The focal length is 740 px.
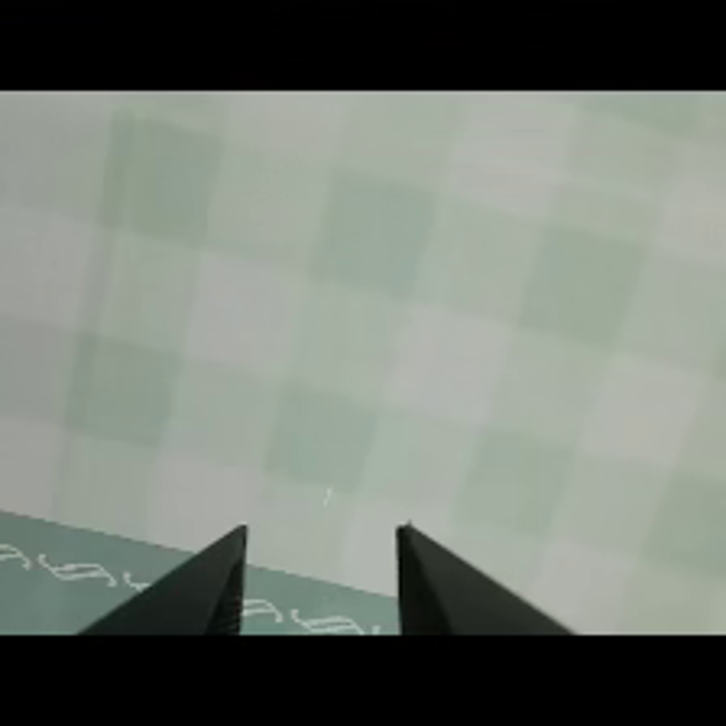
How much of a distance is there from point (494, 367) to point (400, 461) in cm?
5.3

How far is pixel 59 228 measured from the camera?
275 mm

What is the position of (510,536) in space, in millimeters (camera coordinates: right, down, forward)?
(82, 56, 313)

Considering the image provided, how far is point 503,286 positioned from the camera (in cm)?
28.3

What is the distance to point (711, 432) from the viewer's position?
0.987 ft

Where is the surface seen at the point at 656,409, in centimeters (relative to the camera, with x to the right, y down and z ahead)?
(13.7, 0.3, 29.8)

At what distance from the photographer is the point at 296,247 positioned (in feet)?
0.91

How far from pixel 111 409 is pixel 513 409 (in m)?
0.16

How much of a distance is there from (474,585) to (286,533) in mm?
165

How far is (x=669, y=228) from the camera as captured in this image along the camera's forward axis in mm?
278

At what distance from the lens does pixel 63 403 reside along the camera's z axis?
0.29m

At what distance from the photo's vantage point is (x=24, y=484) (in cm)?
30.4

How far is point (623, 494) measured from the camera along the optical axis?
308 millimetres

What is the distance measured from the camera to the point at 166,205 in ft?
0.90

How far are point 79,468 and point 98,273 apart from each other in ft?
0.26

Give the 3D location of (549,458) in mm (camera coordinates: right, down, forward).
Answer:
(96, 22, 303)

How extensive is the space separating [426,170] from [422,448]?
10.8 cm

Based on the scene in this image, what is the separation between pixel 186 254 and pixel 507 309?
0.12 metres
